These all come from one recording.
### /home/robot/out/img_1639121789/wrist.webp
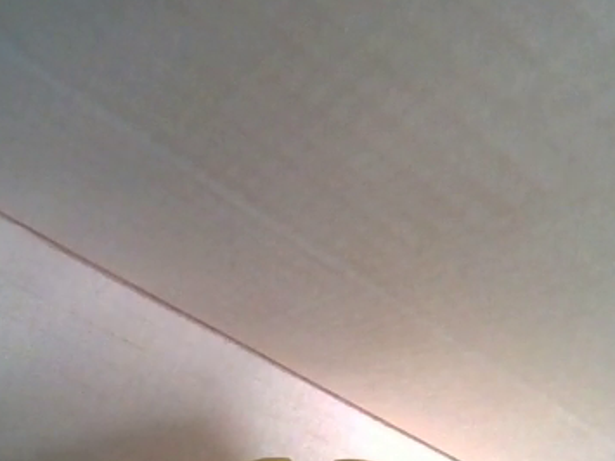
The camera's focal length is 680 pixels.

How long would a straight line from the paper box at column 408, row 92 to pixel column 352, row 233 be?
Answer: Around 2.0 centimeters.
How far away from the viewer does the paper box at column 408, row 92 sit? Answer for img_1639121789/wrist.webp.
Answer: Around 5.0 centimeters.
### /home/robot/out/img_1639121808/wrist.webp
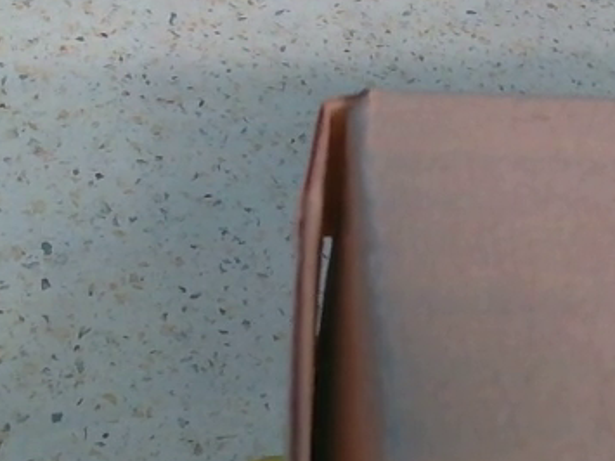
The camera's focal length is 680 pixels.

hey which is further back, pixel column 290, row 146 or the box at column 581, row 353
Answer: Pixel column 290, row 146.
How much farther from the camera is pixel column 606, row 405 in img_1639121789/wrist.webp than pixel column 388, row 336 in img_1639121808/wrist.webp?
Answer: 3.7 centimeters.
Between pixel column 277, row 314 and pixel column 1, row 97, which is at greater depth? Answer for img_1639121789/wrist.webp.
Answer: Pixel column 277, row 314.
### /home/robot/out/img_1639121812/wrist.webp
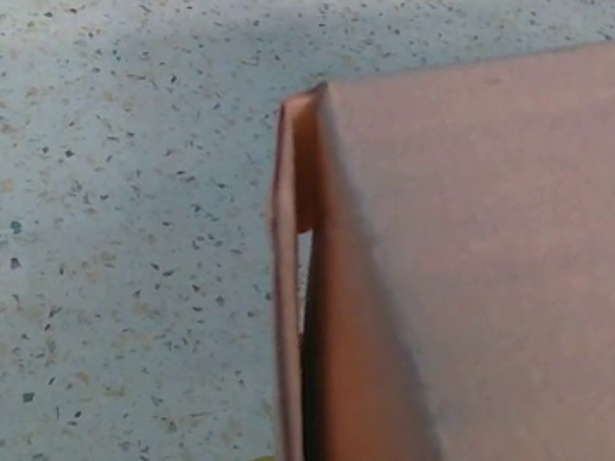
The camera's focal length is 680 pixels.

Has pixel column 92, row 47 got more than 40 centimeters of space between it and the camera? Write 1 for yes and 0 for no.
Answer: 0
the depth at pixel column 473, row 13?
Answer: Around 27.8 centimeters.
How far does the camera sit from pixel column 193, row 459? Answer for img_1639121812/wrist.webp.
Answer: Around 18.3 centimeters.
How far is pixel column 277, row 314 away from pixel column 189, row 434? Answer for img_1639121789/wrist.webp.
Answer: Around 2.3 centimeters.
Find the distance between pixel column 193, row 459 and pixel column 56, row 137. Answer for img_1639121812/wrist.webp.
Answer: Around 11.2 centimeters.
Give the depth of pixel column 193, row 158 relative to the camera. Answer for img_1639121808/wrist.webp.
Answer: Around 23.0 centimeters.
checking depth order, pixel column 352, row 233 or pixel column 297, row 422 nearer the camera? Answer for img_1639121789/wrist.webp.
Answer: Pixel column 352, row 233.
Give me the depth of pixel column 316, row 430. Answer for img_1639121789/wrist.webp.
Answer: Around 10.5 centimeters.
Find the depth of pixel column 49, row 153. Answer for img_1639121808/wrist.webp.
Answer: Around 22.1 centimeters.
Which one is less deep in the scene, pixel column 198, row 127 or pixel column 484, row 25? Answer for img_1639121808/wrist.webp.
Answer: Pixel column 198, row 127.
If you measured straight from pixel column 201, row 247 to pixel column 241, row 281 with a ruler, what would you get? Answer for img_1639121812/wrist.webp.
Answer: Around 1.7 centimeters.
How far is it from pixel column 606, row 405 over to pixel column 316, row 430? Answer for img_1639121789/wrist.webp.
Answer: Around 4.3 centimeters.
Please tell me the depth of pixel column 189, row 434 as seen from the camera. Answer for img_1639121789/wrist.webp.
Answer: Around 9.5 centimeters.
